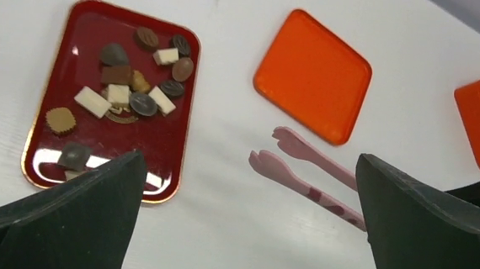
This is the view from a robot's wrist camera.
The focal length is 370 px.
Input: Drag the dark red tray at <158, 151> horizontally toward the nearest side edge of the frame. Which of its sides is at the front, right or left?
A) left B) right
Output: A
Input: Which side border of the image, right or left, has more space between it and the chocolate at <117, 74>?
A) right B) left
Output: A
